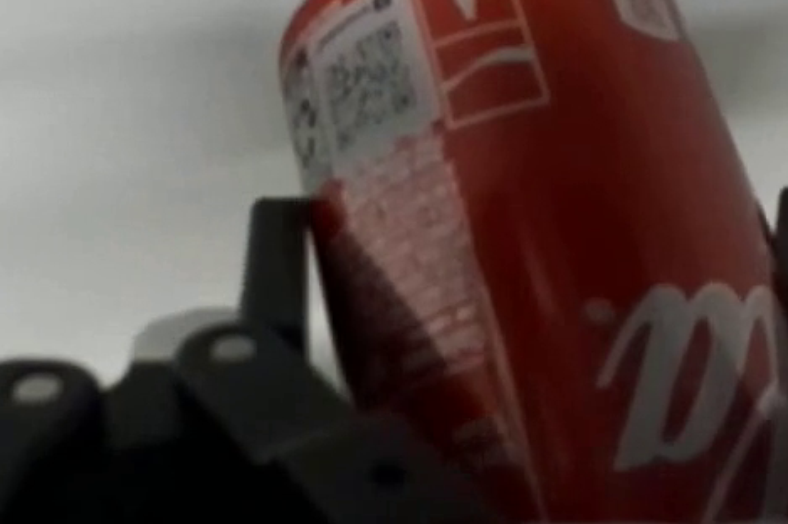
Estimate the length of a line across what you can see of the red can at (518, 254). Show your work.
Physical span ≈ 5.5 cm
Endpoints: (331, 318), (747, 177)
Span in pixels = √((747 - 331)² + (318 - 177)²) = 439 px
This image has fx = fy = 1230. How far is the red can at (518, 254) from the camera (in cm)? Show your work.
Distance = focal length · physical span / span in pixels = 1230 · 5.5 / 439 = 15.4 cm
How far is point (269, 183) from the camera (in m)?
0.21
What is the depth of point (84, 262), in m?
0.23
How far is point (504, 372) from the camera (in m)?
0.14
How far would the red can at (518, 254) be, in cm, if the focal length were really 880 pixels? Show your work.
Distance = focal length · physical span / span in pixels = 880 · 5.5 / 439 = 11.0 cm
